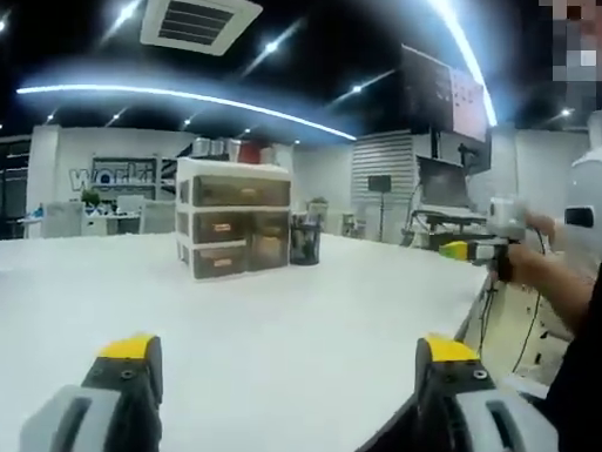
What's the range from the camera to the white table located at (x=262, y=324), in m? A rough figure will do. 0.31 m.
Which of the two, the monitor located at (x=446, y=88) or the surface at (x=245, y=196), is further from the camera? The monitor located at (x=446, y=88).
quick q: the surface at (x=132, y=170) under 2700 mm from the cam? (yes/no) No.
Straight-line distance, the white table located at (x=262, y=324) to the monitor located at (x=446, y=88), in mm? 1172 mm.
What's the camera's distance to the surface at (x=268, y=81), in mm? 3129 mm.
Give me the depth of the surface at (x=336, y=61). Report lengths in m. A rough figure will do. 2.64 m.
